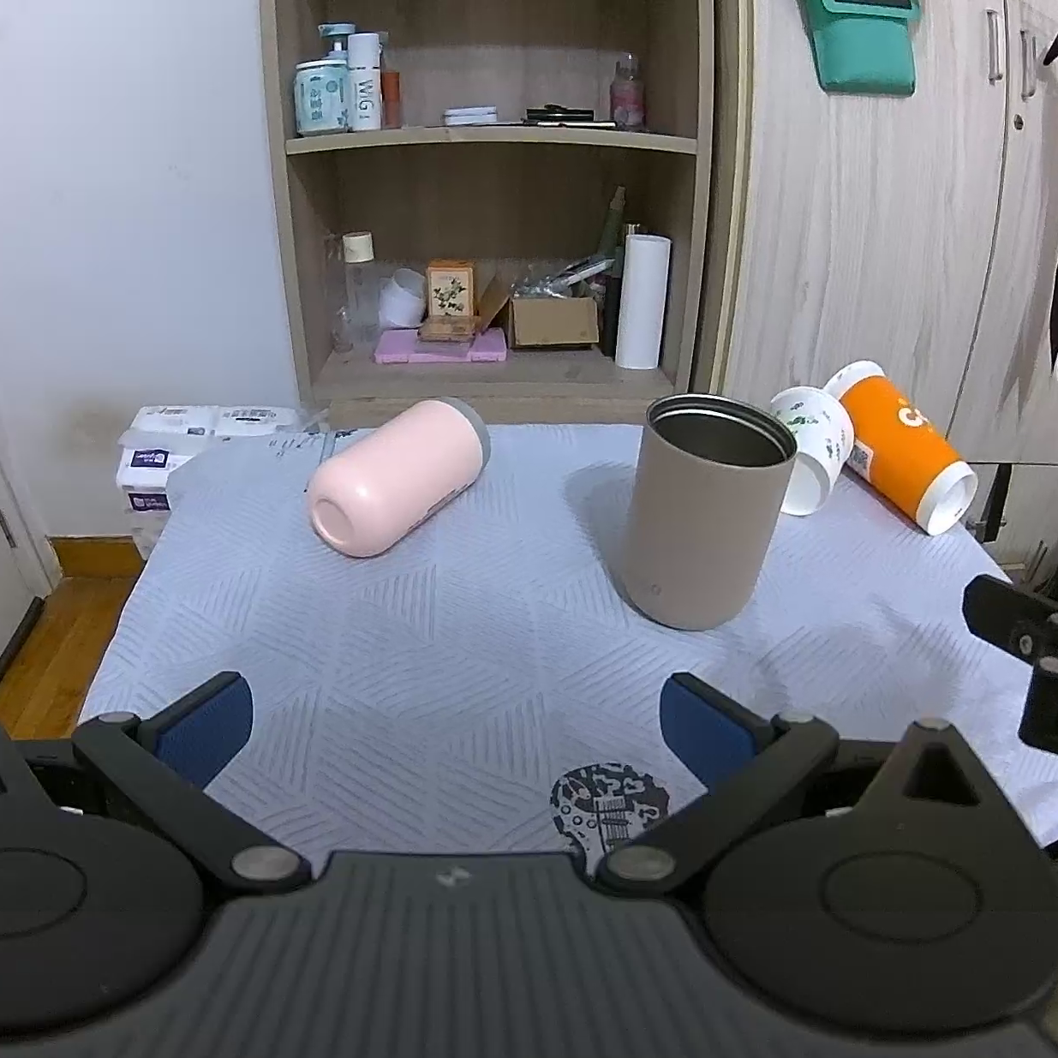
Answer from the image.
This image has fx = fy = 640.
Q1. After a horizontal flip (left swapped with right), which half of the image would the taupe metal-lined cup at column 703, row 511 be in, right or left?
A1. left

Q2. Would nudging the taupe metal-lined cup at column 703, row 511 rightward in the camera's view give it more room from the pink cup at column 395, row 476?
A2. yes

